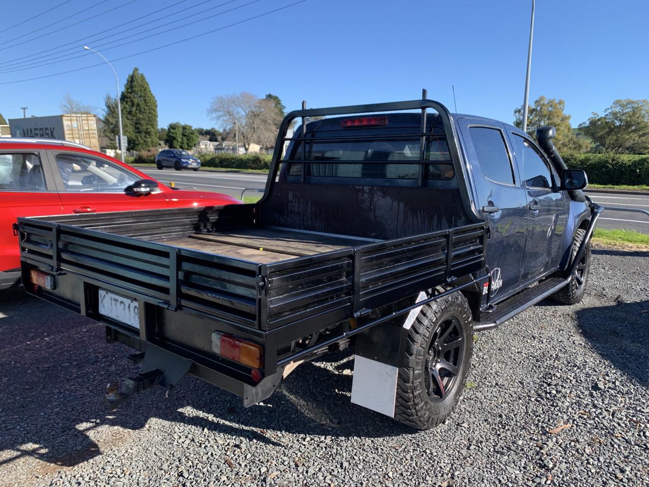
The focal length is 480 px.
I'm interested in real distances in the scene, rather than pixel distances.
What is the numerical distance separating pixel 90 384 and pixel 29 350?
1005mm

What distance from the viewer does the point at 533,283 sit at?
188 inches

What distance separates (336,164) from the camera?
4309 mm

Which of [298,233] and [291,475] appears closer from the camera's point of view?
[291,475]

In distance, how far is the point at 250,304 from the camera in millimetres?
2012

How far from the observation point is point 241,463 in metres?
2.73

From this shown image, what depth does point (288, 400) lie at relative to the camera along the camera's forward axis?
3461mm

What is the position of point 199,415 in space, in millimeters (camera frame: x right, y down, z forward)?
(-845, 1156, 3252)

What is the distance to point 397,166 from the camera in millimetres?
3939

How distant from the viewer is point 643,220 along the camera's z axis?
44.7 feet

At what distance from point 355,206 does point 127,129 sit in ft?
214

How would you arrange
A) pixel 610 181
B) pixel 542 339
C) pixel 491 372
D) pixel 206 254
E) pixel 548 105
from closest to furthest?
1. pixel 206 254
2. pixel 491 372
3. pixel 542 339
4. pixel 610 181
5. pixel 548 105

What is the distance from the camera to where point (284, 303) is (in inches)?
80.7

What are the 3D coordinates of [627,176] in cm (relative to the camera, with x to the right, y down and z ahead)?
(1677, -371, 2669)

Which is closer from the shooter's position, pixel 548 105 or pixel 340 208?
pixel 340 208

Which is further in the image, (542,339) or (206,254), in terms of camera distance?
(542,339)

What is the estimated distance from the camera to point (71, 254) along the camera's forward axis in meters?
2.96

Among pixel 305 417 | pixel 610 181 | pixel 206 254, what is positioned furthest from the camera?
pixel 610 181

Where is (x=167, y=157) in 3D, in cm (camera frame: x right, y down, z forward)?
(-1242, -684, 3822)

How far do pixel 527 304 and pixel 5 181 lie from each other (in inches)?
208

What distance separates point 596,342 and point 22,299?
6235 mm

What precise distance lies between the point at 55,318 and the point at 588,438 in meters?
4.90

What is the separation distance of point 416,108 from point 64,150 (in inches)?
164
